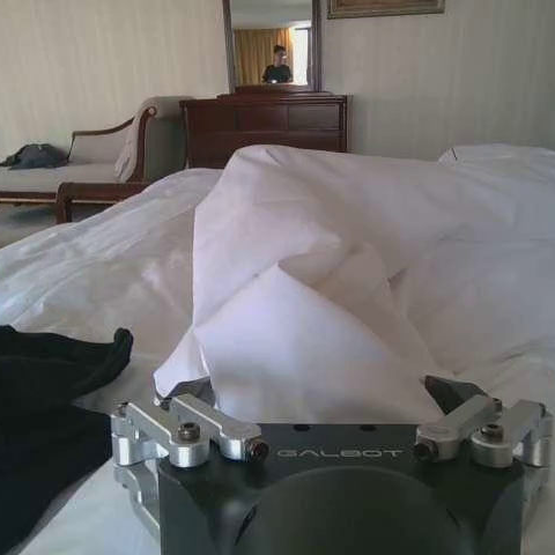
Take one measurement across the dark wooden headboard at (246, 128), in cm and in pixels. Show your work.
Physical span ≈ 110.9 cm
Edge pixels: (188, 134), (345, 118)
Span in pixels = √((345 − 188)² + (134 − 118)²) = 158 px
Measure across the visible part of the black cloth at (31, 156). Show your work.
Physical span ≈ 47.4 cm
Edge pixels: (7, 157), (66, 155)
Span in pixels = √((66 − 7)² + (157 − 155)²) = 59 px
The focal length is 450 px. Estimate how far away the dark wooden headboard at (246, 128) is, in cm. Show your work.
Depth = focal length × physical span ÷ span in pixels = 450 × 110.9 ÷ 158 = 315.9 cm
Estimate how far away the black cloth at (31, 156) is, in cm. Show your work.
Depth = focal length × physical span ÷ span in pixels = 450 × 47.4 ÷ 59 = 361.5 cm
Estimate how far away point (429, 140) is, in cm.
340.5
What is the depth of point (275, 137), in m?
3.110
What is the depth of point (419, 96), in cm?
330.4
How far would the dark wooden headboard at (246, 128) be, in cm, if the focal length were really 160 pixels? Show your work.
Depth = focal length × physical span ÷ span in pixels = 160 × 110.9 ÷ 158 = 112.3 cm
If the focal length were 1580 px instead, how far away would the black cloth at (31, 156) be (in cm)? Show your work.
Depth = focal length × physical span ÷ span in pixels = 1580 × 47.4 ÷ 59 = 1269.4 cm
